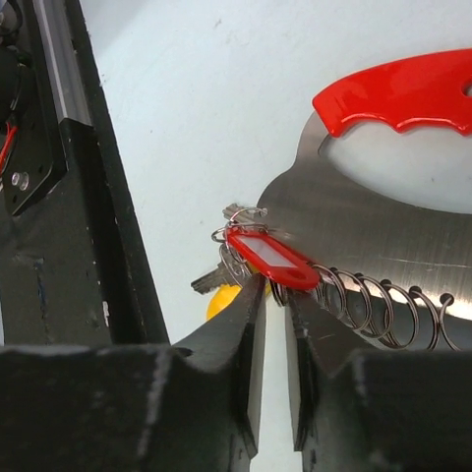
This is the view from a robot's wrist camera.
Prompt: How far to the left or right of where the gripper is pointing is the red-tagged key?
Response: Right: 2 mm

